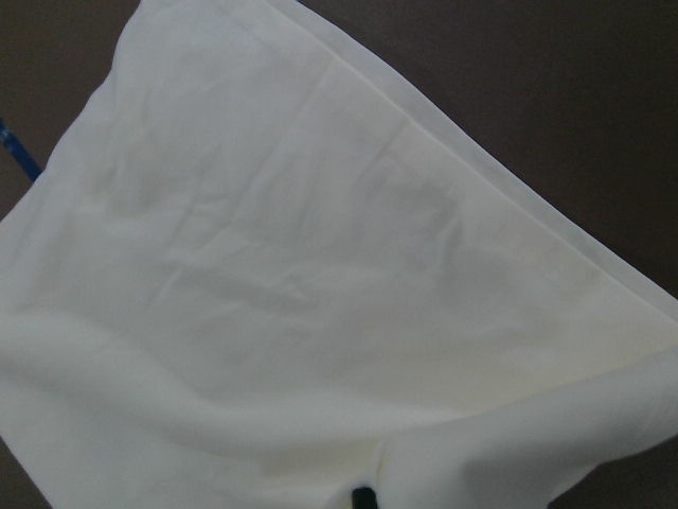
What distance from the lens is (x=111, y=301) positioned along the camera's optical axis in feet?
0.962

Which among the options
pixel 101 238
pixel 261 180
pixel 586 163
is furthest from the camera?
pixel 101 238

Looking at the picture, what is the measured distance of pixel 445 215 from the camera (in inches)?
9.85

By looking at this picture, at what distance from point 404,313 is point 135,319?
15.9 cm

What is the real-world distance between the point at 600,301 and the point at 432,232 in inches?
3.35

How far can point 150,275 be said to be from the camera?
284mm

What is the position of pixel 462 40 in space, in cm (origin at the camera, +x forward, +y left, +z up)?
(25.1, -6.3, 10.9)

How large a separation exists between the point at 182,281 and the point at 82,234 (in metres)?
0.072

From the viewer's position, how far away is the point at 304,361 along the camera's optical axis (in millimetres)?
264

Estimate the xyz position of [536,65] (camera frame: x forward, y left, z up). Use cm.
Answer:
(24.3, -9.7, 9.3)

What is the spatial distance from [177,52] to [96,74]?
0.193ft

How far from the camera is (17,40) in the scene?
0.312 metres

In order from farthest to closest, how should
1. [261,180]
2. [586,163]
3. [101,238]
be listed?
[101,238] > [261,180] > [586,163]

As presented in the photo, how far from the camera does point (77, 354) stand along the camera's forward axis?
292 mm

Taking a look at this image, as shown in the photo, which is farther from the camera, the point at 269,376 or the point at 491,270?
the point at 269,376

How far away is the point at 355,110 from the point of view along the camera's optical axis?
262 millimetres

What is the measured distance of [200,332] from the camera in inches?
11.00

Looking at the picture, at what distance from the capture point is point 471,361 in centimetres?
24.6

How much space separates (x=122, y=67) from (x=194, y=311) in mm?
147

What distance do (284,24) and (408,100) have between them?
82 millimetres

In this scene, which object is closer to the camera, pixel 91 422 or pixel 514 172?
pixel 514 172

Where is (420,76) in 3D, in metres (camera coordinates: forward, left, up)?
(0.256, -0.042, 0.092)

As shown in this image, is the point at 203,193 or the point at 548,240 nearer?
the point at 548,240
